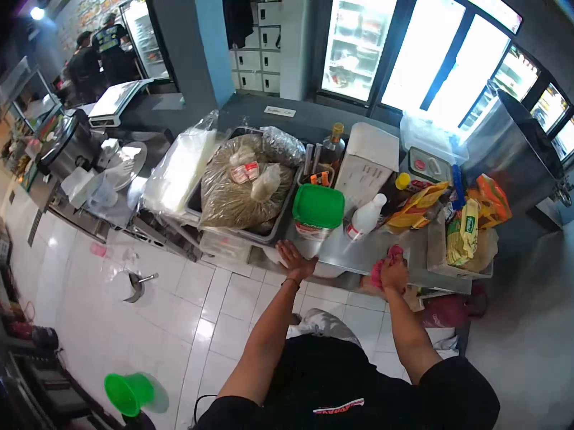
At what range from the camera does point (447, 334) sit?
1.26 meters

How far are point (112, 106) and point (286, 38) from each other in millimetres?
1415

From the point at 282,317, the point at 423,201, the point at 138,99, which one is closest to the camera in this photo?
the point at 282,317

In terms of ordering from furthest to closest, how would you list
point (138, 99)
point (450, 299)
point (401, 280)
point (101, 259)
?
point (101, 259)
point (450, 299)
point (138, 99)
point (401, 280)

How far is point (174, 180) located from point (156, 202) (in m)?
0.11

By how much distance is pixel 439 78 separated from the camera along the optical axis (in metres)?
1.17

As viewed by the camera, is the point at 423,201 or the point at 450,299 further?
the point at 450,299

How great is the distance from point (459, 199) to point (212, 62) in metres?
0.96

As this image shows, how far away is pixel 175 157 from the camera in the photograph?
2.492ft

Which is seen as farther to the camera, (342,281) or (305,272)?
(342,281)

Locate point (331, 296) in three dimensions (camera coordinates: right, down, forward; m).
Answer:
(0.304, 0.562, 1.429)

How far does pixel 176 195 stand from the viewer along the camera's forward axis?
702 millimetres

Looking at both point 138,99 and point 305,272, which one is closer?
point 305,272

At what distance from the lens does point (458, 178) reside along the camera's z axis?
0.59 metres

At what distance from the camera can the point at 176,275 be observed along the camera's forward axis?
4.990 ft

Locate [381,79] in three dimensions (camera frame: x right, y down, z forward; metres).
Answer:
(0.822, -1.228, 1.576)

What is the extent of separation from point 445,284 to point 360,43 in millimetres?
1962

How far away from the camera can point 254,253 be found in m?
1.49

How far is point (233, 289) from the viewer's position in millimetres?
1477

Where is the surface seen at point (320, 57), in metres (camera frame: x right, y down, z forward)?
(0.267, -1.376, 1.547)

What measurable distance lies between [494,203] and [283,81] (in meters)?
1.92

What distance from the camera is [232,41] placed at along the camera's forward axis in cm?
166.3

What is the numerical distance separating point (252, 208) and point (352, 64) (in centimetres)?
193.8
